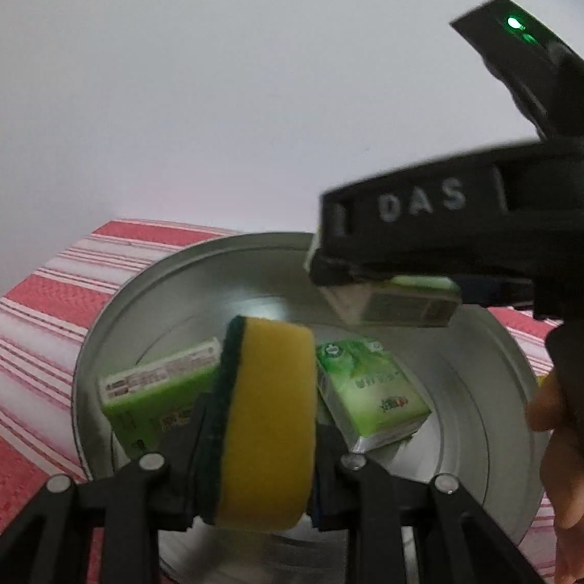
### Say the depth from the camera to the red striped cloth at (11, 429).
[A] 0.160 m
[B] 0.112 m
[A] 0.160 m

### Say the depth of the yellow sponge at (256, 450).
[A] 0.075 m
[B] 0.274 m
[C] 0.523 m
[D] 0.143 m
[A] 0.075 m

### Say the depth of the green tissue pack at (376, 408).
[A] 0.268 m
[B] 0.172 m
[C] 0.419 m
[B] 0.172 m

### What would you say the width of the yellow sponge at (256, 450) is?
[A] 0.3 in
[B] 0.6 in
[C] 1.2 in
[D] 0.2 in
[C] 1.2 in

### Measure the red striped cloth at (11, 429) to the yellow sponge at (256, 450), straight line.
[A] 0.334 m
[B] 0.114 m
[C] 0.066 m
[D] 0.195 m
[D] 0.195 m

